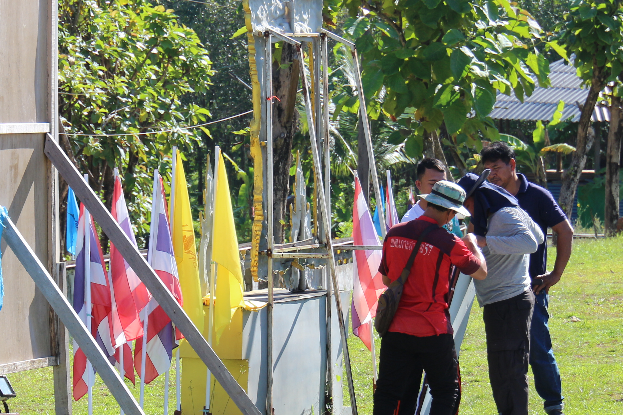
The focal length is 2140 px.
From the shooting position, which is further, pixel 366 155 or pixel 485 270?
pixel 366 155

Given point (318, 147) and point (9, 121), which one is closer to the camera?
point (9, 121)

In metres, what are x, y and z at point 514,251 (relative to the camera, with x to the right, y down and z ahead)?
(1.32, 0.29, 14.00)

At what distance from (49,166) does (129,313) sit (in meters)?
1.27

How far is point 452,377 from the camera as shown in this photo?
13.8m

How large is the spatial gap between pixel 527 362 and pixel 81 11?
2092cm

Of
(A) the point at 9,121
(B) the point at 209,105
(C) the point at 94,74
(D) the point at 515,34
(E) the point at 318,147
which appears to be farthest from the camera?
(B) the point at 209,105

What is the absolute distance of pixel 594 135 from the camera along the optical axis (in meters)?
67.5

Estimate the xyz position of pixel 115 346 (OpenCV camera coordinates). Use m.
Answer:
(-1.36, 0.97, 14.79)

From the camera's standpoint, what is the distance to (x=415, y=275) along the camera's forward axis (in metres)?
13.5

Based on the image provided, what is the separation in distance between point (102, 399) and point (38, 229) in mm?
7915

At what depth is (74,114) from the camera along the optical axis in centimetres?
3343

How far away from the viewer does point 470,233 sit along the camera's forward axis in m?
14.3

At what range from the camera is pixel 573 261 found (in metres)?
37.5

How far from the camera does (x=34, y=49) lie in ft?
45.9

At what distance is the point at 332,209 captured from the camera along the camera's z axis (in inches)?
2303

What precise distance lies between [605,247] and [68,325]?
2922 centimetres

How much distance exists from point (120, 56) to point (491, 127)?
15.0 metres

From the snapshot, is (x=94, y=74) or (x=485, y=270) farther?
(x=94, y=74)

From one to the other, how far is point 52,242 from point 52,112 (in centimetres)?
86

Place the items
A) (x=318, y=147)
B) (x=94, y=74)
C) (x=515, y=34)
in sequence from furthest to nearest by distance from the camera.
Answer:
(x=94, y=74), (x=515, y=34), (x=318, y=147)

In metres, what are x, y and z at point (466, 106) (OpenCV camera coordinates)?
(1.42, -0.93, 19.67)

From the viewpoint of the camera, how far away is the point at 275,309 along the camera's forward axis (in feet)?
48.7
